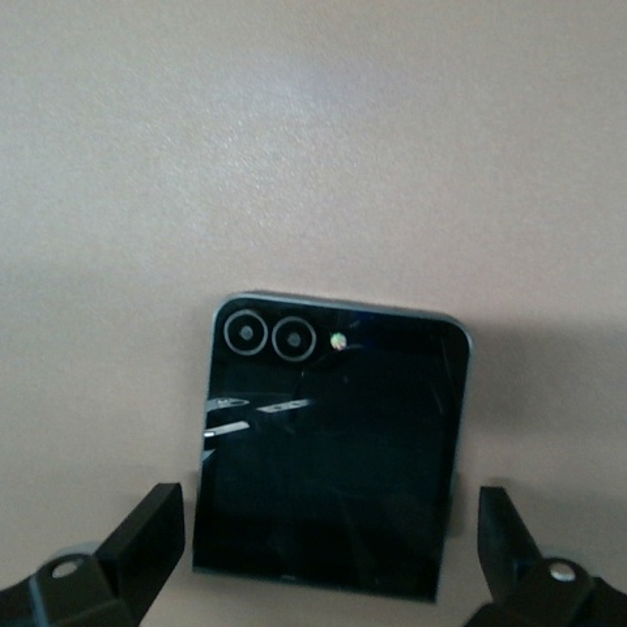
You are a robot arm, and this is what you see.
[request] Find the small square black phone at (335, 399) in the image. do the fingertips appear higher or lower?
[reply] The fingertips are lower in the image.
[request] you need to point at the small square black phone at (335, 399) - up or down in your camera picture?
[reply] Up, in the camera frame.
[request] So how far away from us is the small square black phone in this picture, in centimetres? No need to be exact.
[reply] 14 cm from the camera.
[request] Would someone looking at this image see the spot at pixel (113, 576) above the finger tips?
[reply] No.
